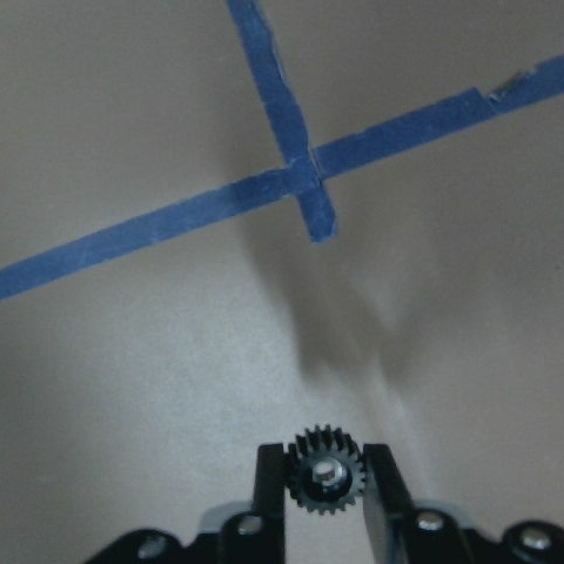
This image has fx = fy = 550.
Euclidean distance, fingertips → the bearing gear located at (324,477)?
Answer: Roughly 0.7 centimetres.
